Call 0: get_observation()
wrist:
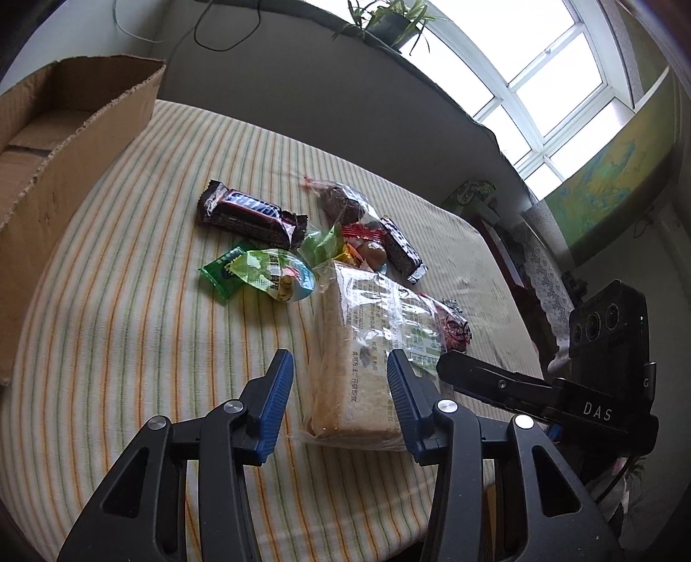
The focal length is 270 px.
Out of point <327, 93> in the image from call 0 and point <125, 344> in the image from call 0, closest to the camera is point <125, 344> in the image from call 0.
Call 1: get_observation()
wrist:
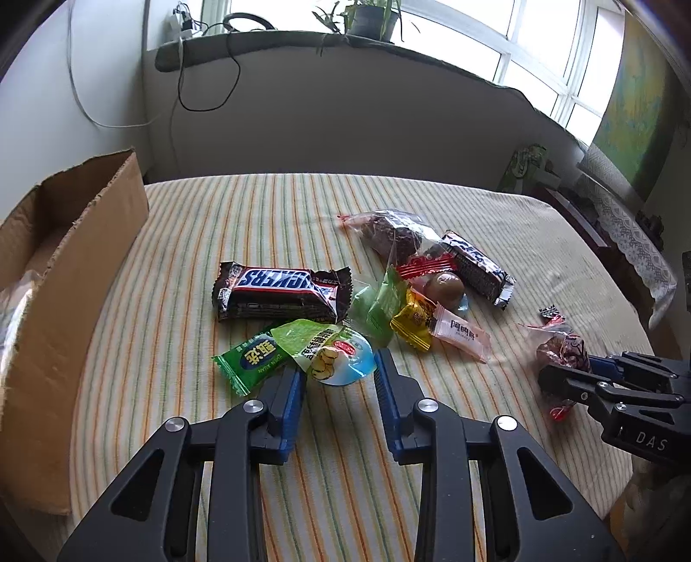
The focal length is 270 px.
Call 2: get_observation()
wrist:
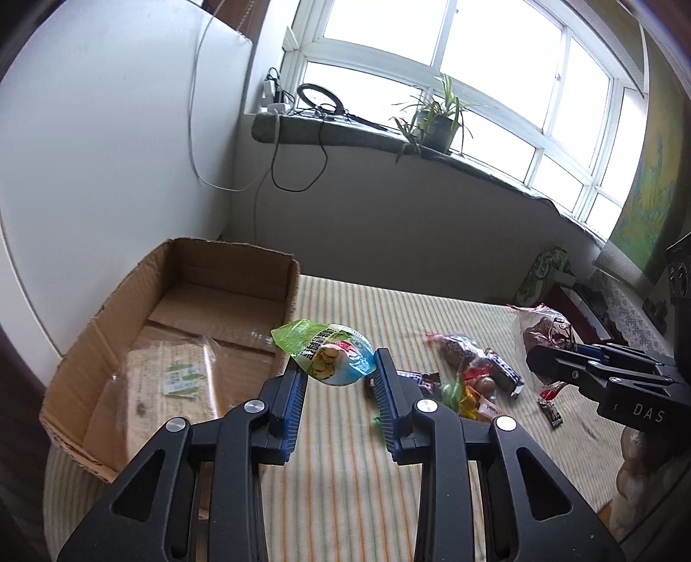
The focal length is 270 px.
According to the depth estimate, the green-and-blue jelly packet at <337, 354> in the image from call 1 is 0.108 m from the camera.
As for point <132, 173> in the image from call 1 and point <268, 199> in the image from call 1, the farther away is point <268, 199> in the image from call 1.
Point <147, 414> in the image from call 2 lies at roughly 0.133 m from the camera.
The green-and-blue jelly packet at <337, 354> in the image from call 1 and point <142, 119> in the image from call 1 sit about 0.691 m from each other.
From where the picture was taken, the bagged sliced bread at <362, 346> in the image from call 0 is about 0.138 m away.
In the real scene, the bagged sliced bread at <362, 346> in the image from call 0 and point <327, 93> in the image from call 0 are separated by 0.659 m, point to point.
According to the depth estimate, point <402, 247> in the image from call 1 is 0.175 m from the camera.
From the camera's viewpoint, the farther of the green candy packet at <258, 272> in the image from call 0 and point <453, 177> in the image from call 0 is point <453, 177> in the image from call 0.
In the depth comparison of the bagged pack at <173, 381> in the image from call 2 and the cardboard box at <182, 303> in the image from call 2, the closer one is the bagged pack.
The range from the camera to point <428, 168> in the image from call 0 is 0.806 m.
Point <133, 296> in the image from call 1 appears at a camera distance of 0.137 m.
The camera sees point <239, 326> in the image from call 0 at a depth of 0.140 m.
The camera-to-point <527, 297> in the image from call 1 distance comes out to 0.196 m.
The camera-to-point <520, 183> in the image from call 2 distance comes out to 1.364 m.
